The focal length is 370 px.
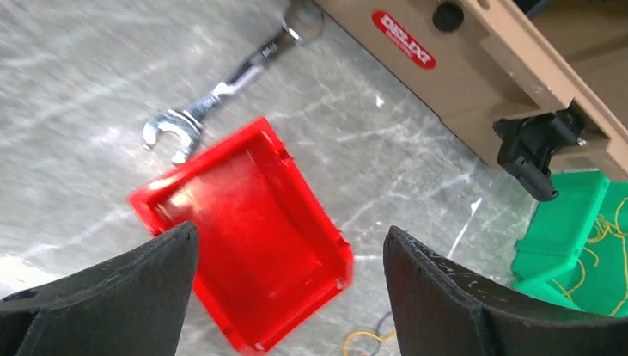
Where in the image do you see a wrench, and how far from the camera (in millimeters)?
(218,91), 360 millimeters

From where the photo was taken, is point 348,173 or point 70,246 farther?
point 348,173

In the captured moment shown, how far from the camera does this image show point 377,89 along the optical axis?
0.423 m

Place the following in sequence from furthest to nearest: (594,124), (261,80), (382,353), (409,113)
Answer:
(409,113) > (382,353) > (261,80) > (594,124)

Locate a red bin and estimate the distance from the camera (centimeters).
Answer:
(244, 229), 36.0 centimeters

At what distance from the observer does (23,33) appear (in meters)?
0.310

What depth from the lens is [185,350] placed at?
336 millimetres

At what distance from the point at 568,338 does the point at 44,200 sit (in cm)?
36.8

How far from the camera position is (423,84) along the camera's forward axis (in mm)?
401

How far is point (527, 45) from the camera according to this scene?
0.880 feet

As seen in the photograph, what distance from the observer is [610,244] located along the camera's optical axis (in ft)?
1.546

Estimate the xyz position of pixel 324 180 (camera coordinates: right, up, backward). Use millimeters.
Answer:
(11, -3, -394)

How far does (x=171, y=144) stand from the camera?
344mm

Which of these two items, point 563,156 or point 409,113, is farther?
point 409,113

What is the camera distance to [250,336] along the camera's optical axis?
0.328 metres

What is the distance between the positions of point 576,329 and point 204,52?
14.65 inches

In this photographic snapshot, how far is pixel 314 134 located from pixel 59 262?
26.1cm

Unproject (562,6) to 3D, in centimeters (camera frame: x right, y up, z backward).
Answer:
(29.1, 20.1, -44.2)

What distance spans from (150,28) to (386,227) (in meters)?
0.312
